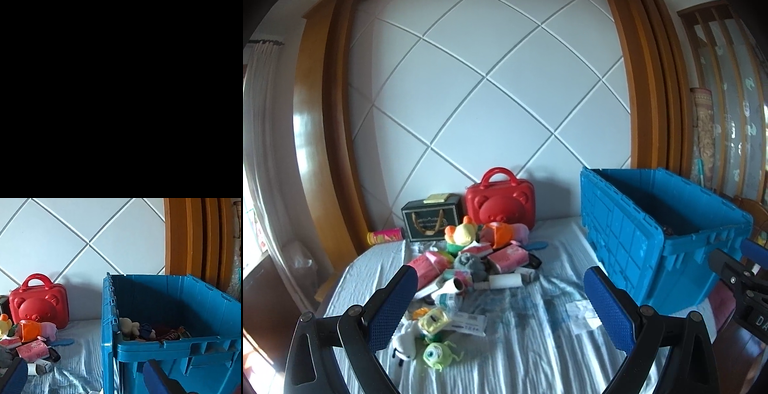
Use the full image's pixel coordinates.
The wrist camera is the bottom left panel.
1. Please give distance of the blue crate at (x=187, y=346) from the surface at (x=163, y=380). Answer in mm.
209 mm
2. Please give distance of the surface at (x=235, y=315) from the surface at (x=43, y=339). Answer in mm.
722 mm
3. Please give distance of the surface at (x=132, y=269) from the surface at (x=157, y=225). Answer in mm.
311 mm
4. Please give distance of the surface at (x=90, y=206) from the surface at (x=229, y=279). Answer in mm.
982 mm
